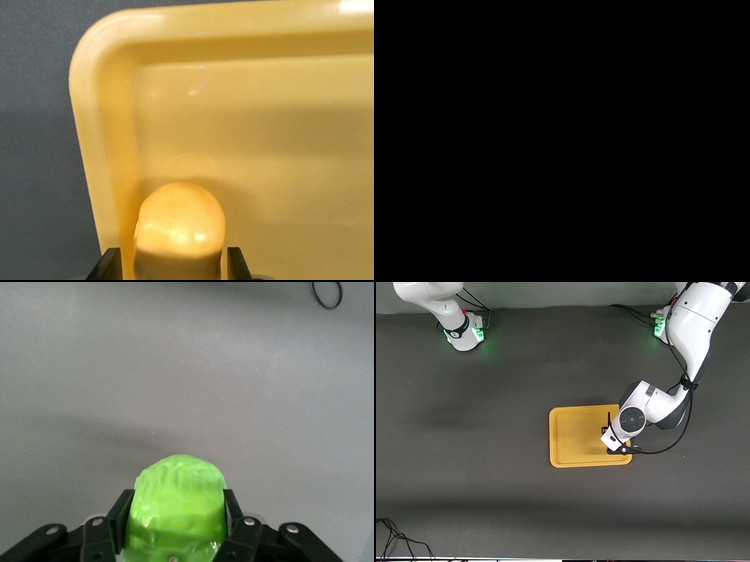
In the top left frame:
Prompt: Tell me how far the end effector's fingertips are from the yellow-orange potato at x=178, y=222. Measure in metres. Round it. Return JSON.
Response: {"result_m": 0.04}

